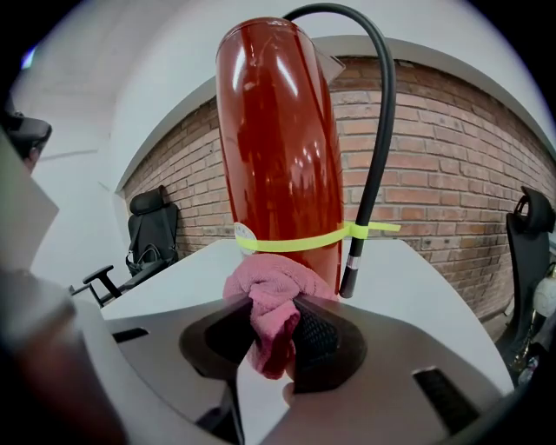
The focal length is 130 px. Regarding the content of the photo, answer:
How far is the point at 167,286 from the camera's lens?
29.1cm

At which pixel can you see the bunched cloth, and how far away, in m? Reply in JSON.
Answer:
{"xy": [270, 300], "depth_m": 0.087}

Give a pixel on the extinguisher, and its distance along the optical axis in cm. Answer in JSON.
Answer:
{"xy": [280, 149], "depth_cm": 9.4}

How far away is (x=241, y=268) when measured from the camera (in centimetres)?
10.4

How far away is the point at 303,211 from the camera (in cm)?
11.0

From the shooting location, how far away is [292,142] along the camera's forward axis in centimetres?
9.4

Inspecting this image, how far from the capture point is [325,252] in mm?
123

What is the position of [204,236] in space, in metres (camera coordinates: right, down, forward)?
(-0.411, 0.050, 0.707)

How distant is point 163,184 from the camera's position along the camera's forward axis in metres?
0.743

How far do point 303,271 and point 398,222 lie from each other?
484mm

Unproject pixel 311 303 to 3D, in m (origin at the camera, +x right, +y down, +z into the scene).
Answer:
(0.024, 0.052, 0.082)

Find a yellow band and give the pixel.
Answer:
(295, 242)

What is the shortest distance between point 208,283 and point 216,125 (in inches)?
25.74

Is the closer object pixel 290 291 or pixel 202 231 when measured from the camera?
pixel 290 291

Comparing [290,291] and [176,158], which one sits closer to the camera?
[290,291]

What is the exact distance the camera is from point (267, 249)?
0.105 metres

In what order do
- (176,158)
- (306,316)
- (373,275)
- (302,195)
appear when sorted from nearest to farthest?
(306,316) → (302,195) → (373,275) → (176,158)

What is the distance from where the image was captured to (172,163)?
2.157ft

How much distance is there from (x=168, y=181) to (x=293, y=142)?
0.983 metres

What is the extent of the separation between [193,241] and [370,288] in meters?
0.902
